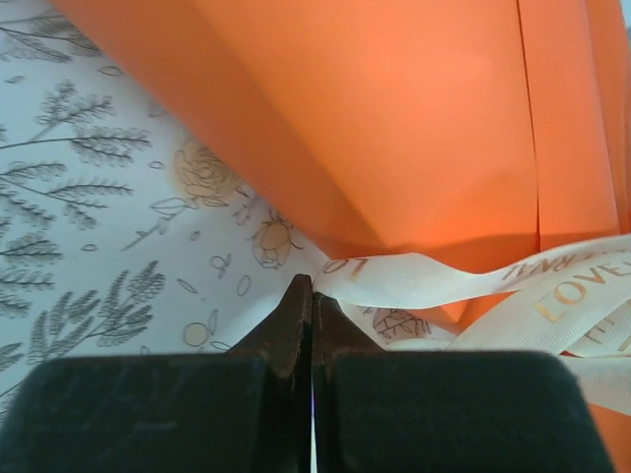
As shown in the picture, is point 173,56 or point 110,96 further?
point 110,96

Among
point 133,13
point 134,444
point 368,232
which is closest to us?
point 134,444

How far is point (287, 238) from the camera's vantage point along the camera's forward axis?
168 millimetres

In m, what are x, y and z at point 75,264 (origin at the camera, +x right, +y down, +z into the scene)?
(-0.082, 0.010, 0.135)

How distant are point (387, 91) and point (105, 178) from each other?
102 millimetres

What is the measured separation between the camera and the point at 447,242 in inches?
4.98

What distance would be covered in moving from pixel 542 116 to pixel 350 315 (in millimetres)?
105

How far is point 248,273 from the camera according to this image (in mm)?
160

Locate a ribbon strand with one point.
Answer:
(424, 281)

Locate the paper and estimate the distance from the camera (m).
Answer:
[394,123], 0.107 m

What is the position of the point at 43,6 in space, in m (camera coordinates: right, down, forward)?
(-0.094, -0.079, 0.134)

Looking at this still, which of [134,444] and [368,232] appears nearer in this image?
[134,444]

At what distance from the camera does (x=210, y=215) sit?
0.15m

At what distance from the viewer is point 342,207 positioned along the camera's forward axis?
0.388 ft

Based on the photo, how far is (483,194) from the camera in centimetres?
12.3

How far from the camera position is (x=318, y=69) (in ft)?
0.32

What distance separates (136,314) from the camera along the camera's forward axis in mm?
142

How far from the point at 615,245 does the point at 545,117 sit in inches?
2.17
